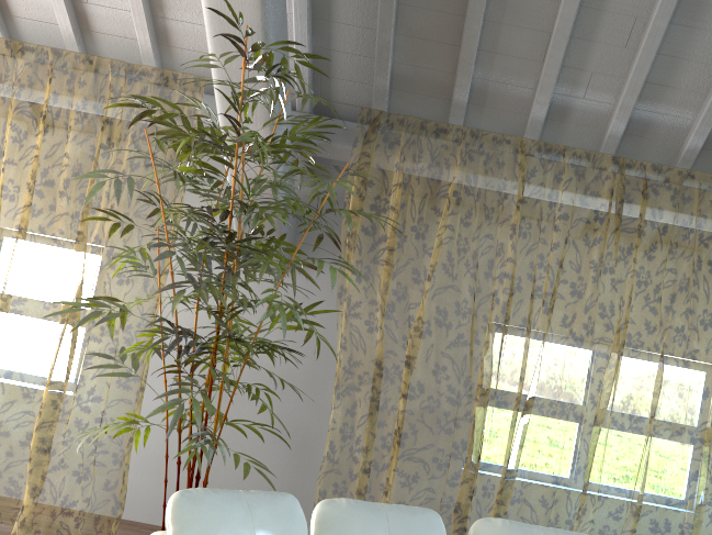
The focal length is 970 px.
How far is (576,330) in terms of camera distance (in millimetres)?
10698

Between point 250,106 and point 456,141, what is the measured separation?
277 inches

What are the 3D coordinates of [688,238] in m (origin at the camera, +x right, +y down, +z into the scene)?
(3.55, -0.31, 10.17)

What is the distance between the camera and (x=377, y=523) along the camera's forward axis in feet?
10.5

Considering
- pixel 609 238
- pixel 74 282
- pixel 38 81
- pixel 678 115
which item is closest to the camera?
pixel 678 115

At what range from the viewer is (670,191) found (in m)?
10.6

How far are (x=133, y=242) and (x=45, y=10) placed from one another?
756 centimetres

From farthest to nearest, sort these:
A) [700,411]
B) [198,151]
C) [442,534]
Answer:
[700,411] → [198,151] → [442,534]

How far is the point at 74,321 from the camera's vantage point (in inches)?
723

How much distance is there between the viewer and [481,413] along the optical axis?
2093 centimetres

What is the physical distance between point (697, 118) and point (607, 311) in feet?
19.4

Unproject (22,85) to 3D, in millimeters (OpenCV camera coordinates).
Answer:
(-4278, -2341, 13040)

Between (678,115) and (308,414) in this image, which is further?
(308,414)

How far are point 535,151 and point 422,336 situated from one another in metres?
2.53

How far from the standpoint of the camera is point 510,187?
36.7 ft

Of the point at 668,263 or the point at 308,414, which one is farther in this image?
the point at 668,263

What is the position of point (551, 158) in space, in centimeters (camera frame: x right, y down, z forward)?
(227, -126, 1120)

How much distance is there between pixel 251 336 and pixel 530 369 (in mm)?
6960

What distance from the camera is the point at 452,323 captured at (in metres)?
11.2

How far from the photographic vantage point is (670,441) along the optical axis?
10.2 meters

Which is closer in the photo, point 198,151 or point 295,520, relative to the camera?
point 295,520

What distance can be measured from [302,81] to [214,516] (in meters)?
2.09

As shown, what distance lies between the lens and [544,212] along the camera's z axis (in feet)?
37.0
